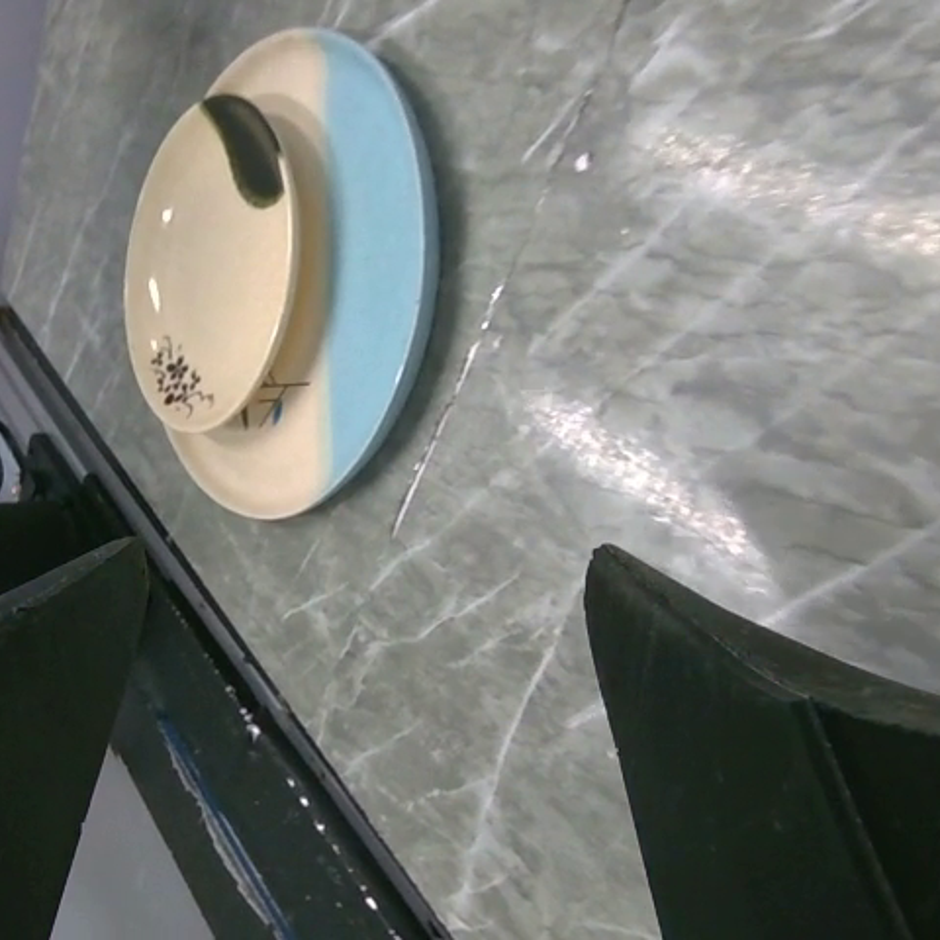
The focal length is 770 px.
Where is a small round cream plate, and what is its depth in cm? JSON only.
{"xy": [212, 239], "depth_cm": 36.8}
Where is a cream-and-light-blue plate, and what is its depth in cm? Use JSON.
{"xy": [326, 406], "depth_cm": 31.5}
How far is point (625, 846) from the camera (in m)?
0.228
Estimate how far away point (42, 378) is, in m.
0.578
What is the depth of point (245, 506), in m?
0.349
